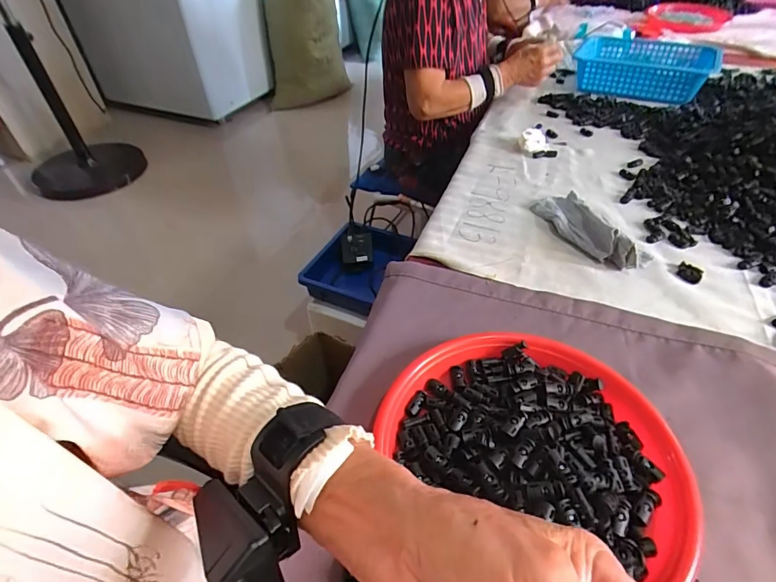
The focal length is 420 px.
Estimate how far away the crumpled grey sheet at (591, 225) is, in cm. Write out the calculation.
Edges: (541, 198), (644, 264)
True size ≈ 17.4 cm
Size in the image = √((644 − 541)² + (264 − 198)²) = 122 px
Distance = focal length × true size ÷ size in the image = 420 × 17.4 ÷ 122 = 59.9 cm
